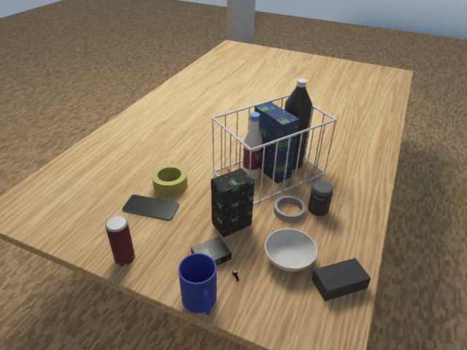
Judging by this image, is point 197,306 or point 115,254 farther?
point 115,254

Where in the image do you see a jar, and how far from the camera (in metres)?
(320, 198), 1.078 metres

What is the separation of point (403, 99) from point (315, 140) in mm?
606

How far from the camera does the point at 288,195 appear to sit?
116.2 cm

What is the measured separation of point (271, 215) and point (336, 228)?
19.4 cm

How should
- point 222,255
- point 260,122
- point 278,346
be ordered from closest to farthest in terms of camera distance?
point 278,346
point 222,255
point 260,122

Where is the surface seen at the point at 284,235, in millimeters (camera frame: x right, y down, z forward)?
(139, 167, 1025)

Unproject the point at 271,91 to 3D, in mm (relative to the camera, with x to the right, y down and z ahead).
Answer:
(185, -402, 1802)

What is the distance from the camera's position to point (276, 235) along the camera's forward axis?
3.336 feet

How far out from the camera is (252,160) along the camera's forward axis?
121.2 cm

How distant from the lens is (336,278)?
2.949ft

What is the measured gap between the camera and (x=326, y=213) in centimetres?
112.1

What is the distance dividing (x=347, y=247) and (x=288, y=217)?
0.597 feet

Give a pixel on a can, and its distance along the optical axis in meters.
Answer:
[120, 240], 0.907 meters

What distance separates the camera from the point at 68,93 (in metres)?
3.092

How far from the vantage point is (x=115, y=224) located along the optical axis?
0.900 m

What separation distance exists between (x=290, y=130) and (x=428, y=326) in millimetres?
1033

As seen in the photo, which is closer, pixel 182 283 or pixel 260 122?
pixel 182 283

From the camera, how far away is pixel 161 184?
1.158m
